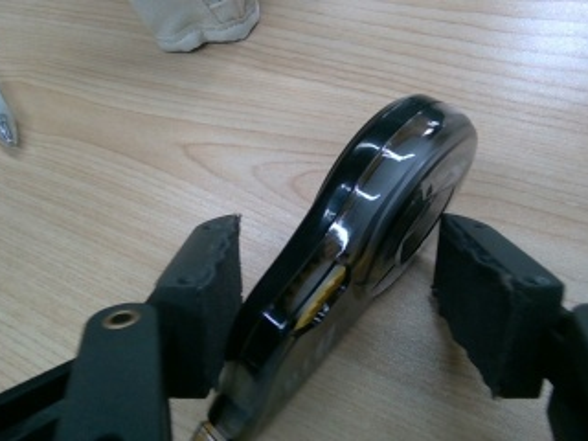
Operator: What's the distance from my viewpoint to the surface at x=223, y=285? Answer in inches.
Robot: 3.0
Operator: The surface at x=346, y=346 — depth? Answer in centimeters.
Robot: 10.5
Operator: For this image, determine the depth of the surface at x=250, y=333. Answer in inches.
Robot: 3.0
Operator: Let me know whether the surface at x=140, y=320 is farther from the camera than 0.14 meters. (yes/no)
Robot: no
